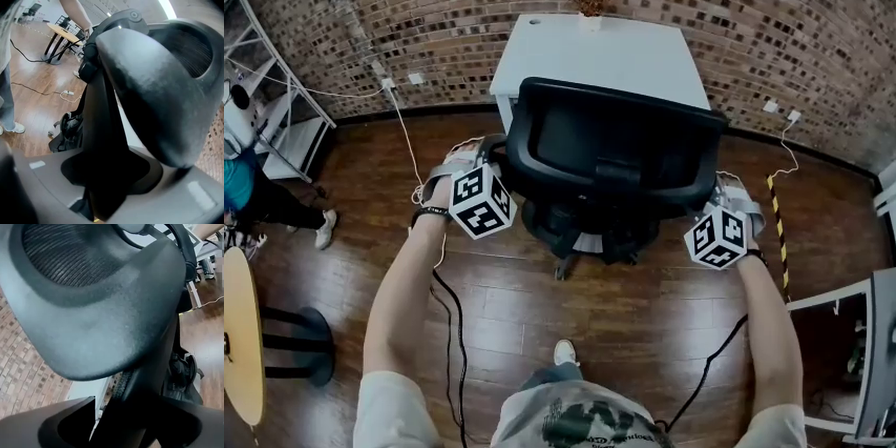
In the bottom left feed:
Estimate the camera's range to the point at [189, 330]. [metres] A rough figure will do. 1.05 m.
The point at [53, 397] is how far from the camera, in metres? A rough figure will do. 0.75 m.
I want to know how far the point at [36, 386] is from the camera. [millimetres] 705 mm.
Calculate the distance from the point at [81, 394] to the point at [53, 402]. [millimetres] 400 mm.
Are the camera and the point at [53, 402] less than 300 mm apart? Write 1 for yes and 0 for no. 0
